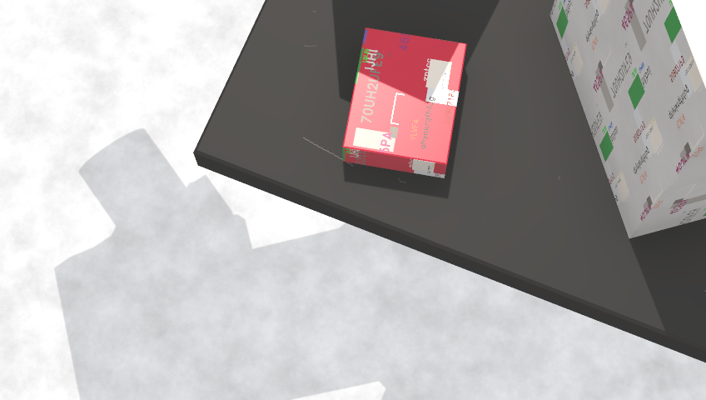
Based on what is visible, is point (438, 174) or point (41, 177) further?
point (41, 177)

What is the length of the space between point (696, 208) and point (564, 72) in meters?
0.128

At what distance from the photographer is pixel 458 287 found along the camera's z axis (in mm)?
1716

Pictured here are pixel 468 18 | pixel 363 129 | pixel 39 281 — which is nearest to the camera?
pixel 363 129

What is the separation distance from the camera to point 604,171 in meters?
0.792

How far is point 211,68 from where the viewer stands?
5.962 ft

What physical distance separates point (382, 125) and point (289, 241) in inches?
38.40

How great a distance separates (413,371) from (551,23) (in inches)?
36.44

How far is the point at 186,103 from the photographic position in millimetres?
1801

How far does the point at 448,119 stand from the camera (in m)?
0.774

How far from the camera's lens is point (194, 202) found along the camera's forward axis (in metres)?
1.755

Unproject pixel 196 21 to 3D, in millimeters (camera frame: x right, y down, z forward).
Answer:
(-230, -263, 1840)

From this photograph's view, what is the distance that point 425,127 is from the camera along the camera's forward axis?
30.42 inches

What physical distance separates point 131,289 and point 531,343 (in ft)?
1.809

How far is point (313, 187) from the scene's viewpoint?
0.790 m

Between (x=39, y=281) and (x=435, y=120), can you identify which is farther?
(x=39, y=281)

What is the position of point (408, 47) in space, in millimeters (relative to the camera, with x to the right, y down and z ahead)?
(35, -96, 789)

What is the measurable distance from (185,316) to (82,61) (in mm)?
413

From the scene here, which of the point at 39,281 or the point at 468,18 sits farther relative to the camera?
the point at 39,281

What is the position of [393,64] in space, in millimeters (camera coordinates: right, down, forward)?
(25, -85, 786)

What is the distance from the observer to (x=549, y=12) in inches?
32.54

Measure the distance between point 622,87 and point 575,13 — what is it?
75mm

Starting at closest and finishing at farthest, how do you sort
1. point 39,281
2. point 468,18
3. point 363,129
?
point 363,129, point 468,18, point 39,281
